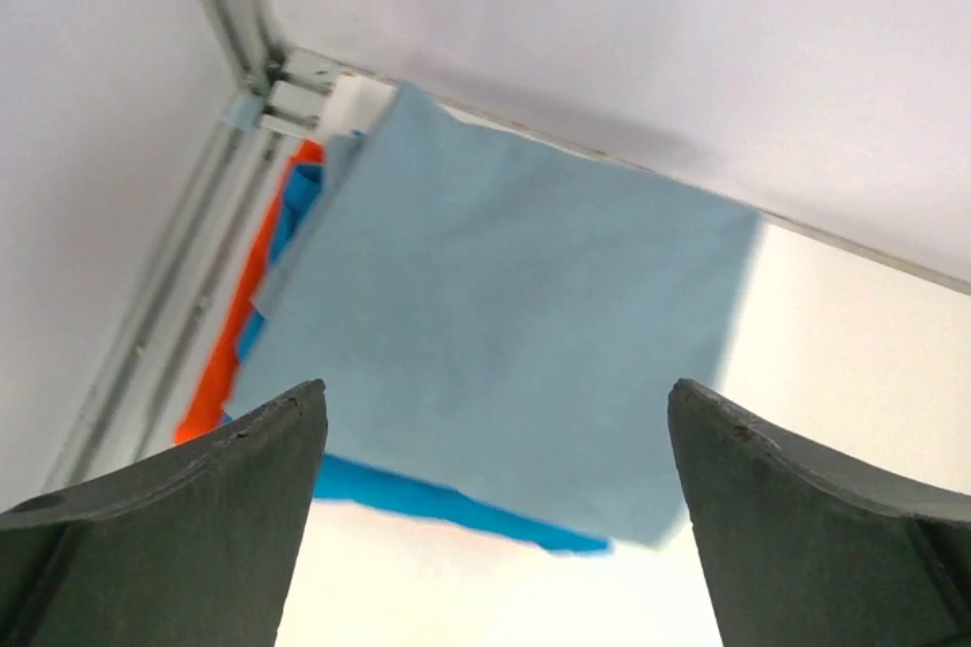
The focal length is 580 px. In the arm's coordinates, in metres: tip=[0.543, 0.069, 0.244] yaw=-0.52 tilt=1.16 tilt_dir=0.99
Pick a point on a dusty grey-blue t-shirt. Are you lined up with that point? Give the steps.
Dusty grey-blue t-shirt: pixel (507, 295)
Going straight down, the gripper lands at: (453, 447)
Offset right in the image ≈ 0.028 m
Offset up in the image ≈ 0.082 m
Image right, in the arm's axes = (cos(yaw), sin(yaw)) = (cos(-0.52), sin(-0.52)) = (0.868, -0.497)
Image up, in the arm's axes = (-sin(yaw), cos(yaw)) = (0.497, 0.868)
Move = offset right * image right + offset up * image up = 0.028 * (0.868, -0.497) + 0.082 * (0.497, 0.868) = (0.065, 0.057) m
Target = tip + move = (0.543, 0.069) + (0.065, 0.057) = (0.608, 0.126) m
Distance to move = sqrt(0.065^2 + 0.057^2) = 0.086 m
Lined up (within 0.02 m)? 0.086 >= 0.02, so no
